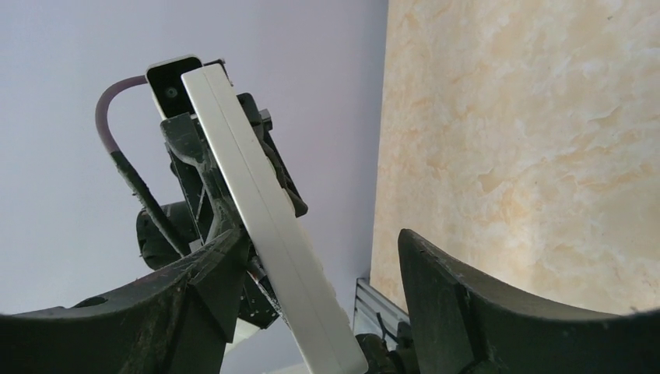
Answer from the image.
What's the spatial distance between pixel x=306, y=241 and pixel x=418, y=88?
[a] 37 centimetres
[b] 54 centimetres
b
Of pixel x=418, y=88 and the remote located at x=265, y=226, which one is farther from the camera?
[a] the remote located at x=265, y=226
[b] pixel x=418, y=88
b
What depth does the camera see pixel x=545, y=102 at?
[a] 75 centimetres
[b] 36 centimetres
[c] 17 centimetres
b
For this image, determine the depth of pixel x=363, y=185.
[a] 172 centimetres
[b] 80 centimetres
b
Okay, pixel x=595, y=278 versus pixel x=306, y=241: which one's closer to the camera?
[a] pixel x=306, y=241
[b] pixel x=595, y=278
a
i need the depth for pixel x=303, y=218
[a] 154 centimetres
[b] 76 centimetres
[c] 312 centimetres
b
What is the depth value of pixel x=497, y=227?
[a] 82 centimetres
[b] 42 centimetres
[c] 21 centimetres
b
